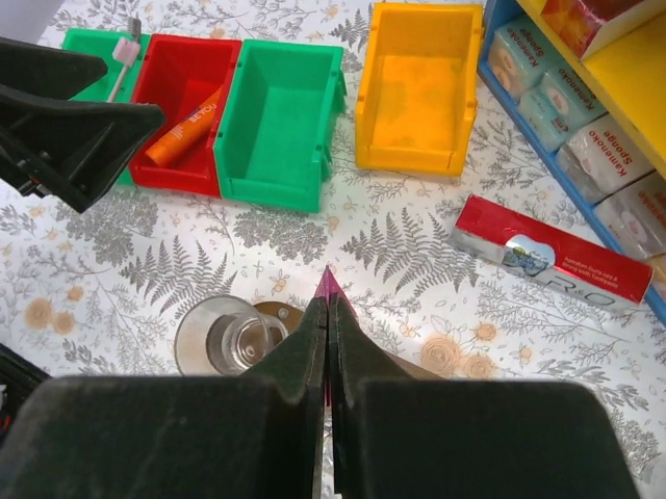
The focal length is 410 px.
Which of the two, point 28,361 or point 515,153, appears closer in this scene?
point 515,153

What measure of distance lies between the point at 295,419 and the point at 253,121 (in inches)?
20.07

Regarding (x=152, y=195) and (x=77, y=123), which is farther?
(x=152, y=195)

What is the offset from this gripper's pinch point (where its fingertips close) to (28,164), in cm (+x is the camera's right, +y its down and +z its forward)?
(-16.3, -6.7, 6.8)

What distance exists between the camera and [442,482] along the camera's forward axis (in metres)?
0.03

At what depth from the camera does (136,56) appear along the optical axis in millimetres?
487

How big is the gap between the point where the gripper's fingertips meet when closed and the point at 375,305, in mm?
319

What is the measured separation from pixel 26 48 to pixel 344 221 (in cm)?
32.5

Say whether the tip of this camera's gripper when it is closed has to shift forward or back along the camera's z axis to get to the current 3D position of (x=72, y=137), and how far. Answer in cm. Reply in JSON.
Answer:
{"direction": "forward", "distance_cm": 9.0}

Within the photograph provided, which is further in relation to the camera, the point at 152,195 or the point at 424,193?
the point at 152,195

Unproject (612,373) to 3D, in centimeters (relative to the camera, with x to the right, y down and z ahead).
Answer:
(28.4, 12.2, 41.1)

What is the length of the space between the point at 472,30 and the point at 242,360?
1.387ft

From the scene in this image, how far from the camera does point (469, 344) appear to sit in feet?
1.44

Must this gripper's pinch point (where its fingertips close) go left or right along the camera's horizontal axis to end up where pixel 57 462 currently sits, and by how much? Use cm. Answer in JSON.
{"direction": "left", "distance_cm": 1.9}

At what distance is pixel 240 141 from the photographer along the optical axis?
488mm

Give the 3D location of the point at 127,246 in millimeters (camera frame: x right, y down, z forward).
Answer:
(-266, -9, 525)

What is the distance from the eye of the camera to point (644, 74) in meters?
0.33

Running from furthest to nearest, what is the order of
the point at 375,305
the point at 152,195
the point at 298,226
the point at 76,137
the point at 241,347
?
the point at 152,195
the point at 298,226
the point at 375,305
the point at 241,347
the point at 76,137

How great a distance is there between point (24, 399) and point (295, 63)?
0.52 meters

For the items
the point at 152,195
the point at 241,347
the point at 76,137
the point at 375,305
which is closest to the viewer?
the point at 76,137

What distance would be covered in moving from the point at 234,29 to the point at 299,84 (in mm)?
149

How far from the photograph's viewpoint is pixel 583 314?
427mm

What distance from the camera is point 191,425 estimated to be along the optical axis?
3.2 cm

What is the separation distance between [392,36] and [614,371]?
0.45 meters

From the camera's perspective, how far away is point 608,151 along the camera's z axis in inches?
15.43

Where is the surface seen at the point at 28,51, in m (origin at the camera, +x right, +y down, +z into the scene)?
(-0.212, -0.141, 0.282)

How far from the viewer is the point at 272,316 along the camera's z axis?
448mm
